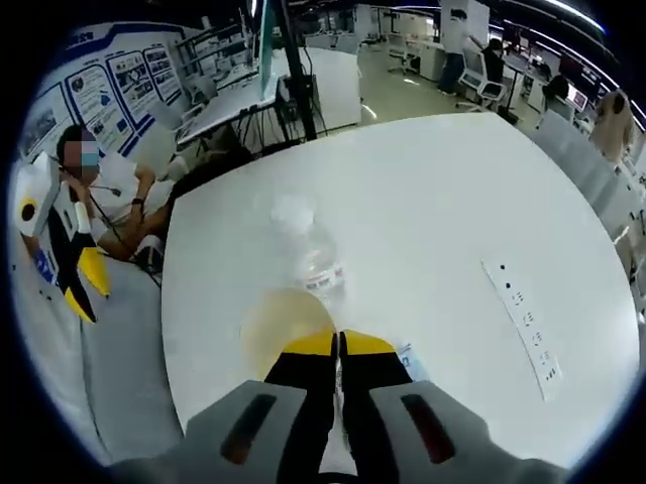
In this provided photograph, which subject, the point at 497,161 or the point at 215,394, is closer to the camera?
the point at 215,394

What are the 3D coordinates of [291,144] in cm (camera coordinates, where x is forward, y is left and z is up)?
(162.7, 35.8, 74.6)

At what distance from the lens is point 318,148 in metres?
0.495

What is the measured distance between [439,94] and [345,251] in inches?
138.75

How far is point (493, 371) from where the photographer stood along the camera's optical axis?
188 mm

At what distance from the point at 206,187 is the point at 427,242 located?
0.529 meters

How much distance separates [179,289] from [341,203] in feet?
1.174

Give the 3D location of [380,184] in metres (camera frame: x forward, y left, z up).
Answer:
(0.403, -0.089, 0.100)

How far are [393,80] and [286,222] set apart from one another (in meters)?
3.925

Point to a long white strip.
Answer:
(525,323)

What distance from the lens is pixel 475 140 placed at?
1.552ft

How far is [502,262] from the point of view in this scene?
0.276 meters

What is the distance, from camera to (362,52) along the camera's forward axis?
3.442 meters

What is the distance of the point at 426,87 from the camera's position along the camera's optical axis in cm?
270.7

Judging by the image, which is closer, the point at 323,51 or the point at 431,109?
the point at 323,51

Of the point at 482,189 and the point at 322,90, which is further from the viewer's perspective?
the point at 322,90

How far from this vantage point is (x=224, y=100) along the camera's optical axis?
19.10 inches

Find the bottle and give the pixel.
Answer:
[308,252]

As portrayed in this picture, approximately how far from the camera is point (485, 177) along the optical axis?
388mm
